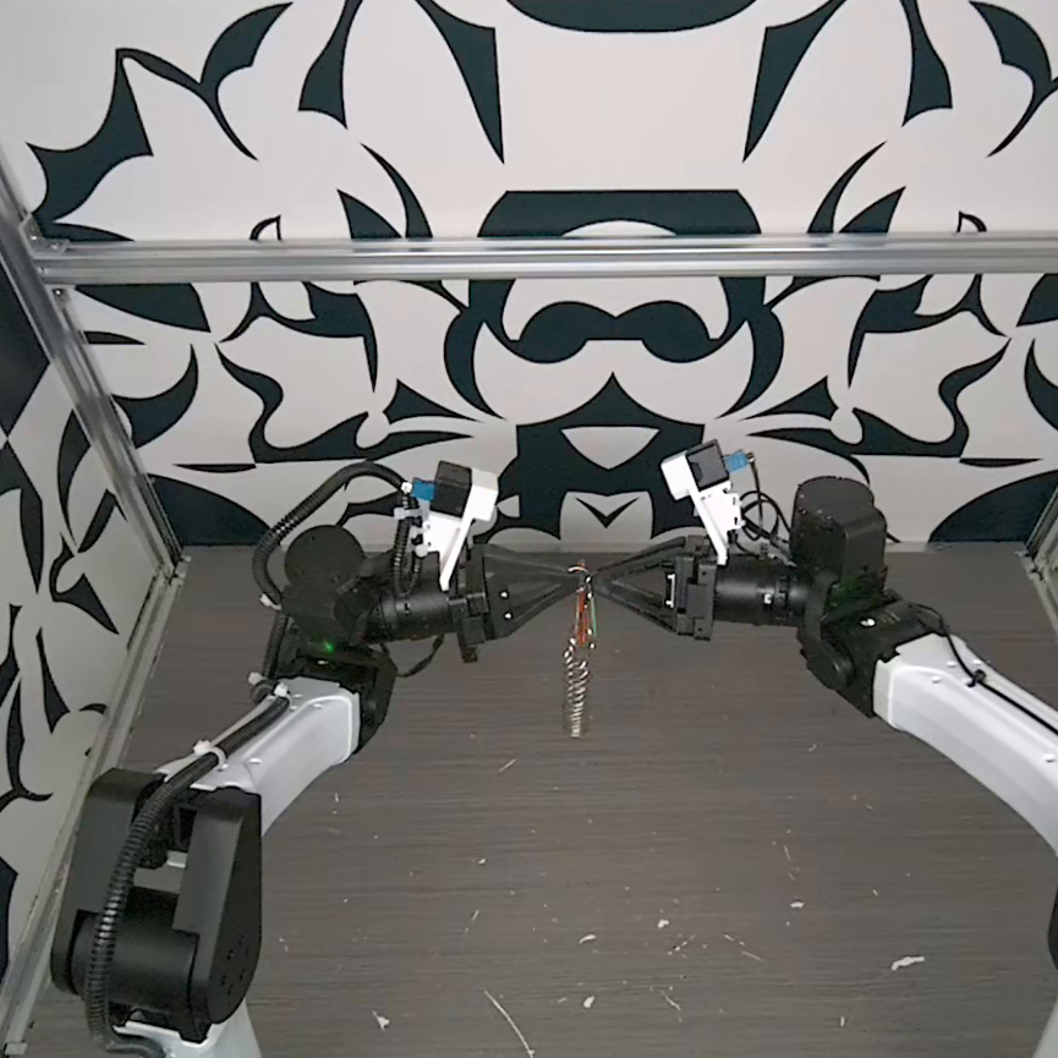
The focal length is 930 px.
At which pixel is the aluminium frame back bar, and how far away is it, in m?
(38, 247), 0.938 m
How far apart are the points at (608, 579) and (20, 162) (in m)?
0.711
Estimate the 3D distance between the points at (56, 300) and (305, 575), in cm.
56.6
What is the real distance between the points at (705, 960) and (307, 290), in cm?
81.0
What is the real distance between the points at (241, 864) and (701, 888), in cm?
54.6
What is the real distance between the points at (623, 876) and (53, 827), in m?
0.636
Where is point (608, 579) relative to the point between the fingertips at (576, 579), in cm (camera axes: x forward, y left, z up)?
-0.5, -2.6, 0.0
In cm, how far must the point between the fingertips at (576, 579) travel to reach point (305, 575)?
21.7
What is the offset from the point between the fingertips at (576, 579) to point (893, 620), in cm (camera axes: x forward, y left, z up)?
-8.7, -22.9, -3.6
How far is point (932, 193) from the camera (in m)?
0.930
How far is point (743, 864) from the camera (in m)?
0.957
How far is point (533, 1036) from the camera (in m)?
0.844
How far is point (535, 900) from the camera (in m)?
0.932
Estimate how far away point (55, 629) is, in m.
1.009
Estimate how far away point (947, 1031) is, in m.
0.851
